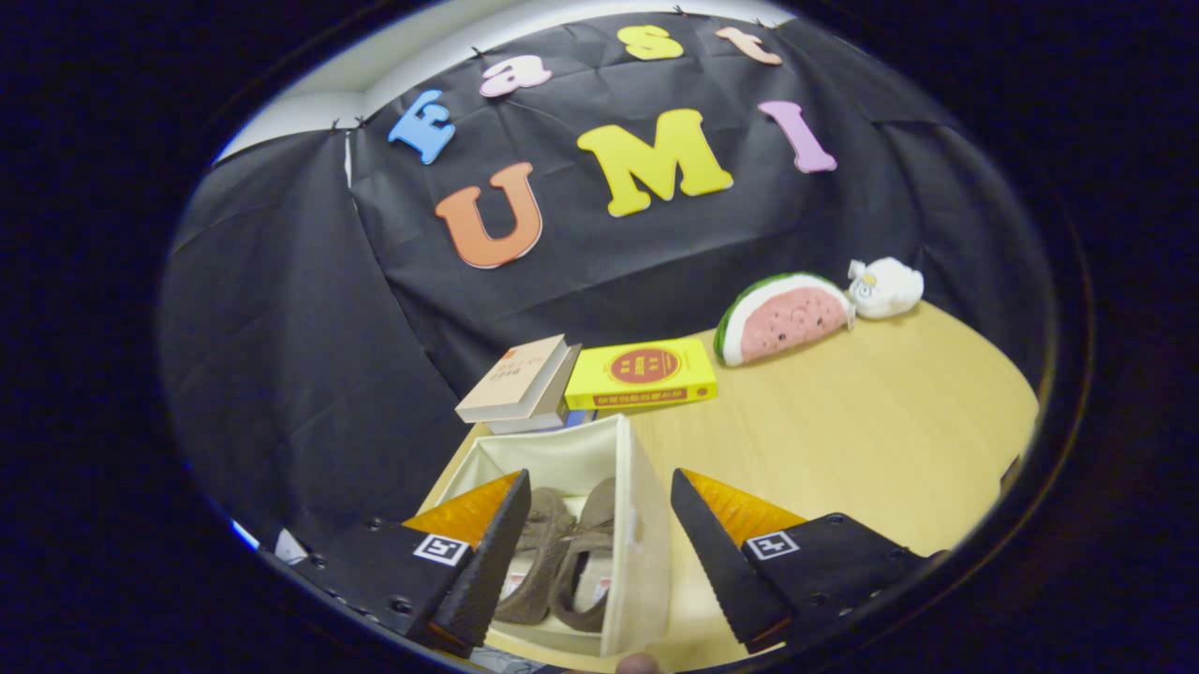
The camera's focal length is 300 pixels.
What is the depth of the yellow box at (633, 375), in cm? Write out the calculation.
True size: about 27.1 cm
Edges: (569, 382), (712, 367)
Apparent size = sqrt((712 - 569)^2 + (382 - 367)^2) = 144 px
Distance = focal length * true size / apparent size = 300 * 27.1 / 144 = 56.5 cm
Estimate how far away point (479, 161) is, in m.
0.682
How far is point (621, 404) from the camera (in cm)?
53.1
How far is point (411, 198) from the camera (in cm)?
71.7
